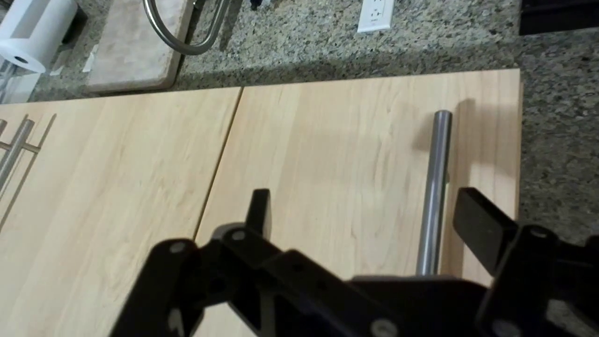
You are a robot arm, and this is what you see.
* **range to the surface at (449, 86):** 270 millimeters
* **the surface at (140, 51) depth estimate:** 1030 millimeters
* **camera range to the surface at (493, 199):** 225 millimeters
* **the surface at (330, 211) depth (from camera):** 271 millimeters
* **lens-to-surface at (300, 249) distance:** 269 millimeters
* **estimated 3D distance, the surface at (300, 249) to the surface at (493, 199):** 141 millimeters
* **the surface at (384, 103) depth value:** 289 millimeters
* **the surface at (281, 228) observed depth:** 284 millimeters
